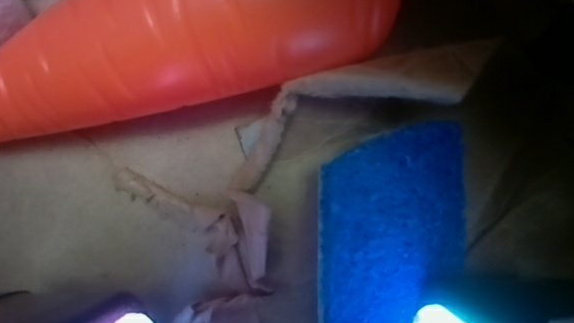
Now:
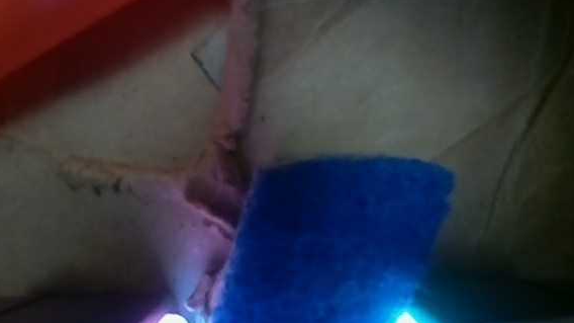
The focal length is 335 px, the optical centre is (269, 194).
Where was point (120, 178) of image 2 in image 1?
[154, 195]
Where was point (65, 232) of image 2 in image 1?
[97, 219]
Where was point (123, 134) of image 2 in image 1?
[168, 165]
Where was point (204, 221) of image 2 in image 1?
[202, 247]
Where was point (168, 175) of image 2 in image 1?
[188, 204]
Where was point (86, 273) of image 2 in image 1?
[99, 255]
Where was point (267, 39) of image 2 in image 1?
[289, 137]
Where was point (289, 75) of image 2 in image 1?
[297, 165]
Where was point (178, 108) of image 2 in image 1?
[212, 161]
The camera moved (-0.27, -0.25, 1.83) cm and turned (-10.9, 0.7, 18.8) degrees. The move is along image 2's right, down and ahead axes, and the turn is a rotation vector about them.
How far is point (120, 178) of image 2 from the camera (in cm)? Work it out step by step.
Match in image 1: (154, 195)
Lens distortion: small
Without the rotation = (154, 195) rotated by (10.9, -0.7, -18.8) degrees = (145, 170)
Disparity in x = 145 − 120 = 25 px
Pixels from centre = 145 − 269 = -124 px
Depth = (focal length × move right − pixels from centre × move ahead) / disparity = (335 × (-0.27) − (-124) × 1.83) / 25 = (-90.45 − (-226.92)) / 25 = 136.47 / 25 = 5.5 cm
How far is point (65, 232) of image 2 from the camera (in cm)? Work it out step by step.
Match in image 1: (97, 219)
Lens distortion: too large to triangulate
Estimated depth ≈ 5.7 cm
